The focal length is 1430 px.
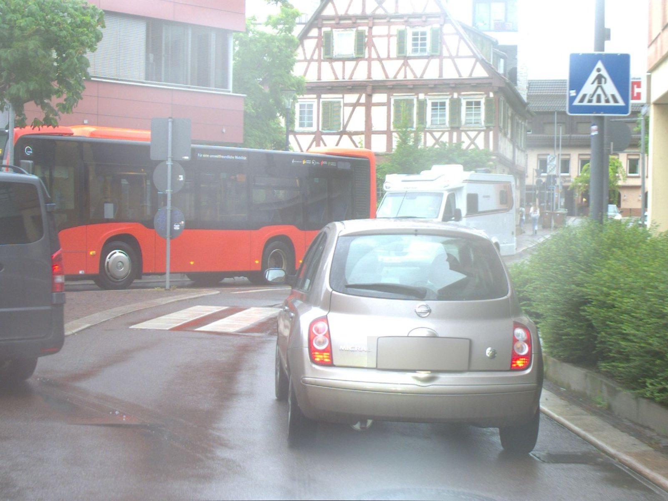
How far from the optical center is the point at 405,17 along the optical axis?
59.6 m

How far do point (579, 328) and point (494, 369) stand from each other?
3.46 meters

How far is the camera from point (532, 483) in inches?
340

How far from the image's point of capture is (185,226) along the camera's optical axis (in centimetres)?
2559

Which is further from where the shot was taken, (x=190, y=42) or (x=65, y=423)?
(x=190, y=42)

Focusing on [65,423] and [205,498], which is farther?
[65,423]

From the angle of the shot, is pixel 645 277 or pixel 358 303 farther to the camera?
pixel 645 277

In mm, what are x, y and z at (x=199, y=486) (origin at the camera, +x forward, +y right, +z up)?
(8229, -774, -1349)

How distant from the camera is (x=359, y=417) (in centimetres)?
873

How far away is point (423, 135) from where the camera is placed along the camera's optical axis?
55.8 metres

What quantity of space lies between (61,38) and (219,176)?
1172 centimetres

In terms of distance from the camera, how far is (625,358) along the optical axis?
10.9 metres

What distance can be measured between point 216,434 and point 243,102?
27.1 metres

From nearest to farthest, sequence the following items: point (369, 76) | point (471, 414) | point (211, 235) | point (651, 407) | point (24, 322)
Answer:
point (471, 414)
point (651, 407)
point (24, 322)
point (211, 235)
point (369, 76)

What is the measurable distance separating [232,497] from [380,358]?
1392 millimetres

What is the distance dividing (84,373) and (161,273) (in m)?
14.1

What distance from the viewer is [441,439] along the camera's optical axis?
344 inches

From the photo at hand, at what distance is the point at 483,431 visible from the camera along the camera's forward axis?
8.75 metres

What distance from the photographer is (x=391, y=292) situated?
8873 millimetres

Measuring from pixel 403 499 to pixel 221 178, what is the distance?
79.9 feet

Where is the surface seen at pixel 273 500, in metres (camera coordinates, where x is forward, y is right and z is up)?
(7.95, -0.34, -1.38)

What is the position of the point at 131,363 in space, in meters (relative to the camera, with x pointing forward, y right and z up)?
(14.62, -2.07, -1.15)

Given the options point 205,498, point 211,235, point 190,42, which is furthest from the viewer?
point 190,42
